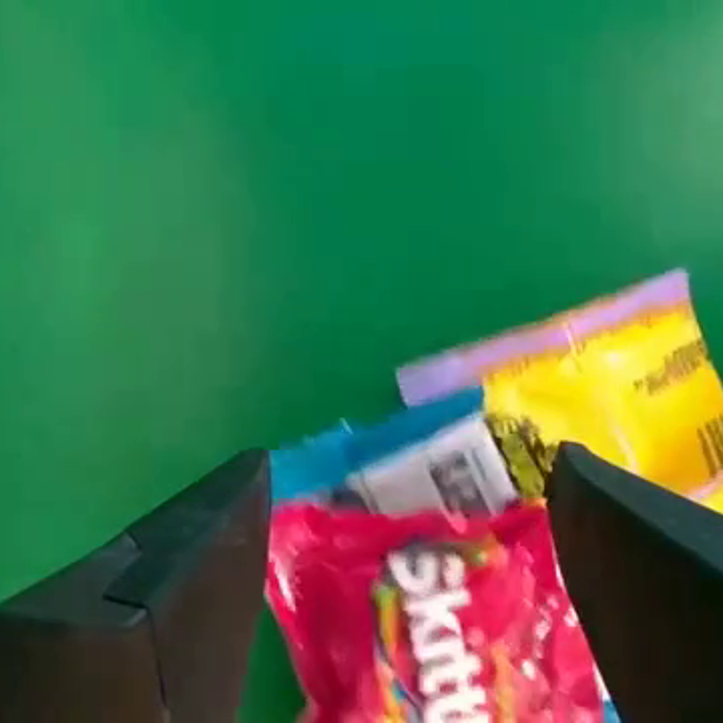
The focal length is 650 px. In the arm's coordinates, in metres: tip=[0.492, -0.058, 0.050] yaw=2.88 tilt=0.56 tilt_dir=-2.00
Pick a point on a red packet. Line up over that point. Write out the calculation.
Red packet: at (428, 601)
Going straight down, the gripper lands at: (383, 478)
Gap right in the image ~ 0.008 m
Gap up in the image ~ -0.025 m
Image right, in the arm's axes = (cos(yaw), sin(yaw)) = (cos(2.88), sin(2.88)) = (-0.966, 0.259)
Image up, in the arm's axes = (-sin(yaw), cos(yaw)) = (-0.259, -0.966)
Move = gap right * image right + gap up * image up = 0.008 * (-0.966, 0.259) + (-0.025) * (-0.259, -0.966) = (-0.001, 0.026) m
Goal = tip + move = (0.492, -0.058) + (-0.001, 0.026) = (0.491, -0.032) m
Distance to move = sqrt((-0.001)**2 + 0.026**2) = 0.026 m
Lined up to begin with (within 0.02 m)? 0.026 >= 0.02, so no
